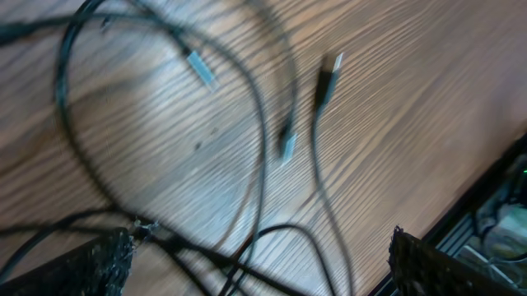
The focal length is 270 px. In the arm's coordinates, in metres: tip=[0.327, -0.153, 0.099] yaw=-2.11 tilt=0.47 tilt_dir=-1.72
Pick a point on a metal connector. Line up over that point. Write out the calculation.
Metal connector: at (198, 65)
Spot straight below the gripper: (196, 155)
Error right in the image ≈ 0.005 m
Error up in the image ≈ 0.062 m
Image right, in the arm's axes = (cos(yaw), sin(yaw)) = (cos(-2.11), sin(-2.11)) = (-0.513, -0.858)
Image up, in the arm's axes = (-sin(yaw), cos(yaw)) = (0.858, -0.513)
Move = error right * image right + error up * image up = 0.005 * (-0.513, -0.858) + 0.062 * (0.858, -0.513) = (0.051, -0.036) m
New position = tip + move = (0.327, -0.153) + (0.051, -0.036) = (0.378, -0.189) m
Distance to move = sqrt(0.051^2 + (-0.036)^2) = 0.062 m
Lined up to begin with (within 0.02 m)? 0.062 >= 0.02, so no
